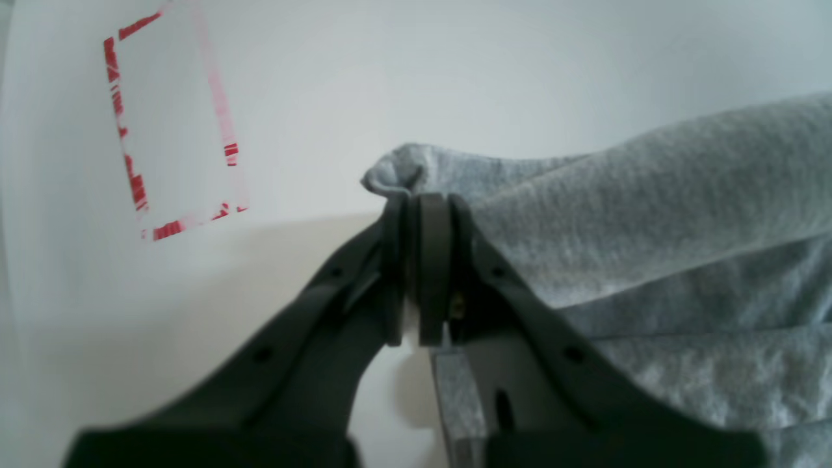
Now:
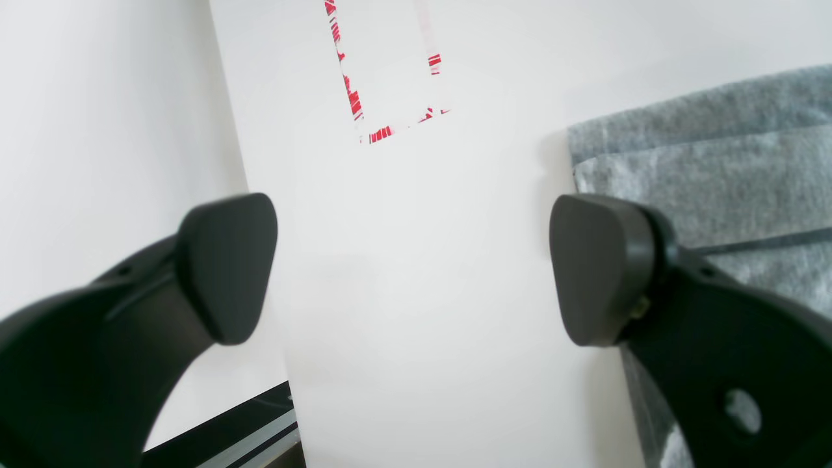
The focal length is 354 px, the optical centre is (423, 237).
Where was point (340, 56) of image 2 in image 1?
[122, 131]
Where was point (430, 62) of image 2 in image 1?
[226, 152]
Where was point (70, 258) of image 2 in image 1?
out of view
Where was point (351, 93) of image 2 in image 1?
[133, 177]
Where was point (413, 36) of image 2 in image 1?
[207, 119]
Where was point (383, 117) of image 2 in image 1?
[171, 209]
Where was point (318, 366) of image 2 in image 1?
out of view
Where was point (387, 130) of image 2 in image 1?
[176, 225]
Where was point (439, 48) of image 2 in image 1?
[236, 138]
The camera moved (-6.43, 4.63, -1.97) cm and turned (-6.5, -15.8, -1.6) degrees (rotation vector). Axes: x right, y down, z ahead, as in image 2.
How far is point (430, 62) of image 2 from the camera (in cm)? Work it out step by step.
Match in image 1: (226, 152)
Lens distortion: small
Corrected for the turn = (226, 152) rotated by (6.5, 15.8, 1.6) degrees = (338, 115)
Disparity in x = 338 − 430 = -92 px
Pixels from centre = 338 − 423 = -85 px
Depth = (focal length × move right − pixels from centre × move ahead) ÷ disparity = (354 × (-6.43) − (-85) × (-1.97)) ÷ (-92) = (-2276.22 − 167.45) ÷ (-92) = -2443.67 ÷ (-92) = 26.6 cm
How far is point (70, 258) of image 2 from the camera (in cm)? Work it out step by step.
Match in image 1: out of view, so can't triangulate
Estimated depth ≈ 40.5 cm
